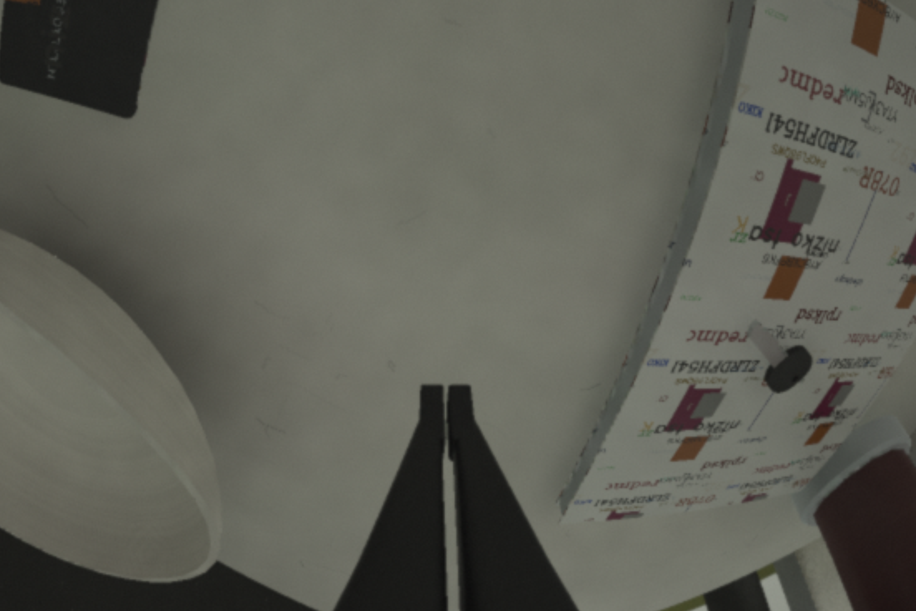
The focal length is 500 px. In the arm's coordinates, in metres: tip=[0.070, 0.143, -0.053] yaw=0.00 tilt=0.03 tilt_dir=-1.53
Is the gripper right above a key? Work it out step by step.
Key: at (780, 361)
Going straight down, the gripper lands at: (439, 305)
Offset right in the picture ≈ 0.125 m
Offset up in the picture ≈ -0.013 m
Picture right, in the arm's axes = (cos(yaw), sin(yaw)) = (cos(0.00), sin(0.00)) = (1.000, 0.000)
Picture up, in the arm's axes = (-sin(yaw), cos(yaw)) = (0.000, 1.000)
Move = offset right × picture right + offset up × picture up = 0.125 × (1.000, 0.000) + (-0.013) × (0.000, 1.000) = (0.125, -0.013) m
Target = tip + move = (0.070, 0.143) + (0.125, -0.013) = (0.195, 0.130) m
Distance to move = √(0.125² + (-0.013)²) = 0.126 m
Lined up (within 0.02 m)? 0.126 ≥ 0.02, so no
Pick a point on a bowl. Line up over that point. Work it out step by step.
Bowl: at (25, 399)
Going straight down, the gripper lands at: (439, 305)
Offset right in the picture ≈ -0.184 m
Offset up in the picture ≈ -0.057 m
Picture right, in the arm's axes = (cos(yaw), sin(yaw)) = (cos(0.00), sin(0.00)) = (1.000, 0.000)
Picture up, in the arm's axes = (-sin(yaw), cos(yaw)) = (0.000, 1.000)
Move = offset right × picture right + offset up × picture up = -0.184 × (1.000, 0.000) + (-0.057) × (0.000, 1.000) = (-0.184, -0.057) m
Target = tip + move = (0.070, 0.143) + (-0.184, -0.057) = (-0.114, 0.086) m
Distance to move = √((-0.184)² + (-0.057)²) = 0.193 m
Lined up to begin with (within 0.02 m)? 0.193 ≥ 0.02, so no
